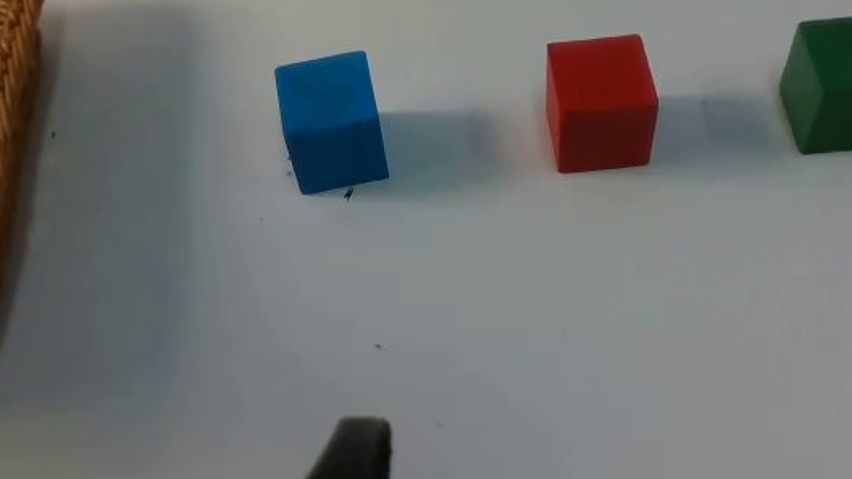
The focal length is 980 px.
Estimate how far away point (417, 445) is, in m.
0.44
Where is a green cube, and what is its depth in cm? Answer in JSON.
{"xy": [849, 83], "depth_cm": 47.1}
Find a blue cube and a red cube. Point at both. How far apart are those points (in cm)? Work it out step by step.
Blue cube: pixel (331, 123), depth ≈ 48.6 cm
Red cube: pixel (604, 102), depth ≈ 47.8 cm
Gap across the image ≈ 13.4 cm
Depth gap = 48.6 - 47.8 = 0.8 cm
Total distance = √(gap across the image² + depth gap²) = √(13.4² + 0.8²) = 13.4 cm
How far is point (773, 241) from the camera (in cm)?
48.2
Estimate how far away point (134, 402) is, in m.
0.46
